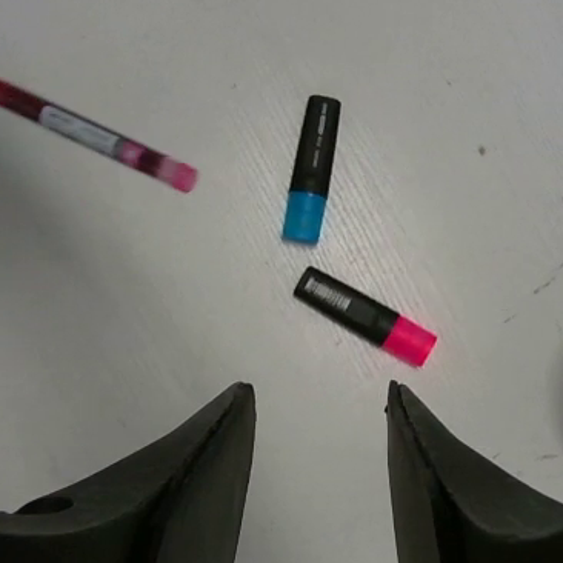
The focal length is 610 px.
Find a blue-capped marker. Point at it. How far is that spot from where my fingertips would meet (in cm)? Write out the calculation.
Where the fingertips would meet: at (319, 399), depth: about 14.9 cm
Blue-capped marker: at (319, 134), depth: about 42.4 cm
Ahead = object depth - fingertip depth = 42.4 - 14.9 = 27.5 cm
Right of the fingertips: about -1.2 cm
Down from the fingertips: about -15.6 cm
Straight-line distance = sqrt(ahead^2 + right^2 + down^2) = sqrt(27.5^2 + (-1.2)^2 + (-15.6)^2) = 31.6 cm
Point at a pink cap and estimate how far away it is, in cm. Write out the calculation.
Pixel: (411, 342)
Edge pixels: (390, 331), (428, 353)
Size in the image = sqrt((428 - 390)^2 + (353 - 331)^2) = 44 px
Physical size: about 3.1 cm
Depth = focal length * physical size / size in the image = 610 * 3.1 / 44 = 43.0 cm
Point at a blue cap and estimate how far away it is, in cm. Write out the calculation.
Pixel: (305, 206)
Edge pixels: (299, 242), (308, 192)
Size in the image = sqrt((308 - 299)^2 + (242 - 192)^2) = 51 px
Physical size: about 3.5 cm
Depth = focal length * physical size / size in the image = 610 * 3.5 / 51 = 41.9 cm
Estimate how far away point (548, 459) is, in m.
0.45
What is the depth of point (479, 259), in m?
0.45
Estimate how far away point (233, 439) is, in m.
0.12
